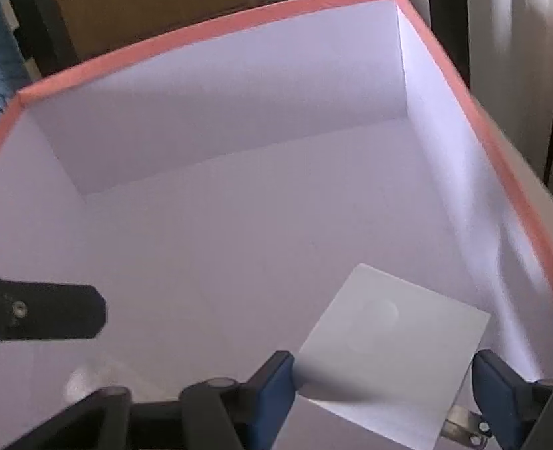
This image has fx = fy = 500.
further back: the surface at 522,400 or the surface at 404,50 = The surface at 404,50.
the surface at 162,200 camera distance = 14.1 in.
straight-line distance the surface at 361,379 to the surface at 162,200 = 10.6 in.
depth reading for the surface at 109,130 = 13.3 in.
the surface at 404,50 → the surface at 376,102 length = 1.8 in.
